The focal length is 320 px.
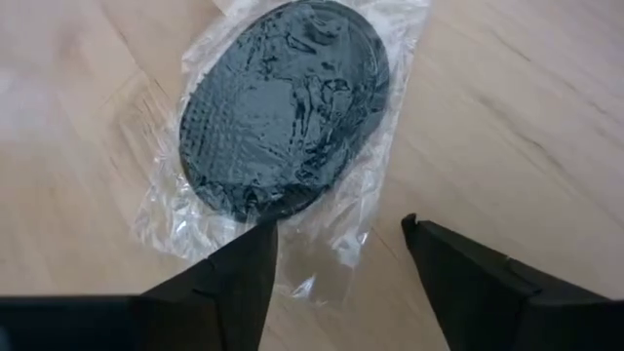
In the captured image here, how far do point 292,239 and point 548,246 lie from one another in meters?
0.081

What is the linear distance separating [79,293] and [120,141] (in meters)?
0.068

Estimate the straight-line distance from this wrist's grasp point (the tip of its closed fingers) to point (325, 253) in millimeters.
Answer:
10

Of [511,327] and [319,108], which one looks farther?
[319,108]

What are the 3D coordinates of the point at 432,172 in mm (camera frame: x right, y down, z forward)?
(39, -2, 106)

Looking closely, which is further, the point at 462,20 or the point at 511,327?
the point at 462,20

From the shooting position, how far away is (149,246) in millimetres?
129

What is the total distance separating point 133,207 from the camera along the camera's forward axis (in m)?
0.134

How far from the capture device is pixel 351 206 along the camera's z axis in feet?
0.364

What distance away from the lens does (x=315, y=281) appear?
110 millimetres

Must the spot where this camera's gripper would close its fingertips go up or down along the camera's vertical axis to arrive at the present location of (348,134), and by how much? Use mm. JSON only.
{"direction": "up", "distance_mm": 34}

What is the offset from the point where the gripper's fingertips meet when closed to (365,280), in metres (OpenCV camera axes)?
(0.006, 0.016, -0.003)

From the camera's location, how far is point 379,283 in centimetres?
10.5

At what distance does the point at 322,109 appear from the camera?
115 mm

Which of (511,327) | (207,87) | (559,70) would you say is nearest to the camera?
(511,327)

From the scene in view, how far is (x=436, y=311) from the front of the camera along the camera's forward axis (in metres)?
0.090

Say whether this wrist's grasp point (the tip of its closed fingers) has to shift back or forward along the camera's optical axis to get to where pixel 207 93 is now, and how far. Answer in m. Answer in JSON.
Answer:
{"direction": "forward", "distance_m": 0.019}

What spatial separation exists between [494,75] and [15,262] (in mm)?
216

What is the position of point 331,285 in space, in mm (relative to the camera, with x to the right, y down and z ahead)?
(6, 37, 109)

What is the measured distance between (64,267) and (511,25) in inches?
7.93

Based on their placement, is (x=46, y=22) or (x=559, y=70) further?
(x=46, y=22)

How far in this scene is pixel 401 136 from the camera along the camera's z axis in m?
0.110

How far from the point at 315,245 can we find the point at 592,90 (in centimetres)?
10.1

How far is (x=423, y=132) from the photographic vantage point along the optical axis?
0.355 ft

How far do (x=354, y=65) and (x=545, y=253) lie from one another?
0.282ft

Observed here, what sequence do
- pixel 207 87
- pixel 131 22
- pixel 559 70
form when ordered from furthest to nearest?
pixel 131 22
pixel 207 87
pixel 559 70

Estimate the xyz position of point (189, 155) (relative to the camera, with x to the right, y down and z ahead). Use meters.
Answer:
(-0.050, -0.009, 0.126)
